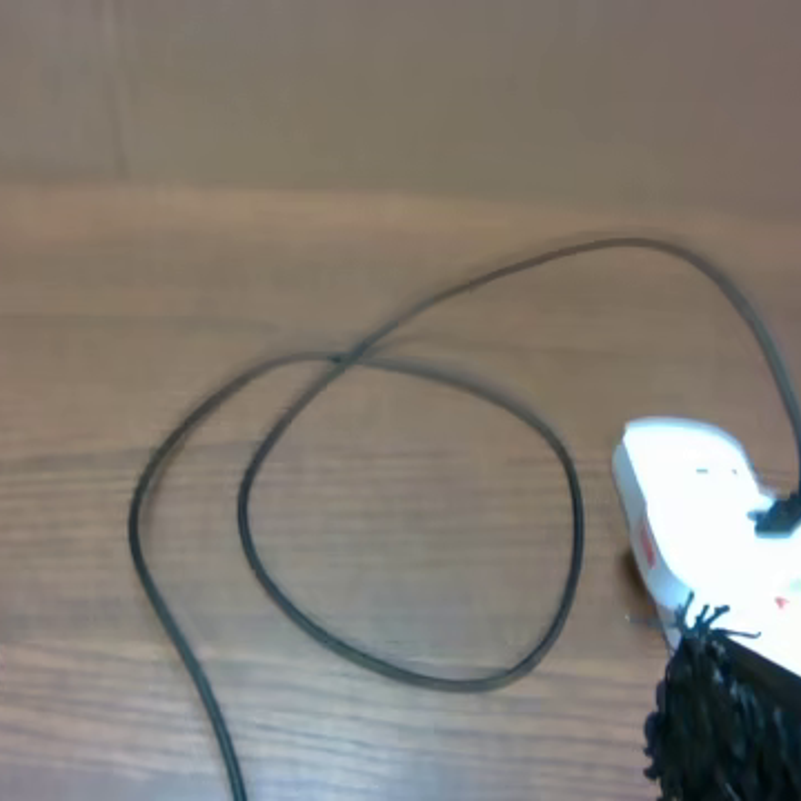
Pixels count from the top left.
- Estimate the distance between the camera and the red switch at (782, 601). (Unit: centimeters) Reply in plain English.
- The depth is 31.9 centimetres.
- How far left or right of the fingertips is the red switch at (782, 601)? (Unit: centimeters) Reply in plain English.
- Just about 20.5 centimetres to the right.
